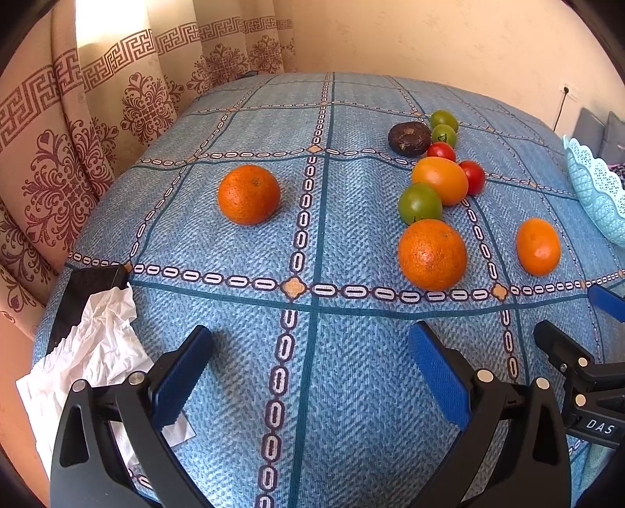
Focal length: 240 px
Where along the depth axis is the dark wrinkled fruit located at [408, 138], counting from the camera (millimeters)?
Its depth is about 182 mm.
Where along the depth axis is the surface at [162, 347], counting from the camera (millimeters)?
Its depth is about 105 mm.
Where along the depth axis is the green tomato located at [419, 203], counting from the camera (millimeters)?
Its depth is about 133 mm.
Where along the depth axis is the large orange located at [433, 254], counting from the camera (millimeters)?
Its depth is about 104 mm.
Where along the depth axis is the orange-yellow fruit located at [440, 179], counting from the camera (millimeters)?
Its depth is about 141 mm.
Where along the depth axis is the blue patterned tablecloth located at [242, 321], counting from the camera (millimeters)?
Its depth is about 116 mm.
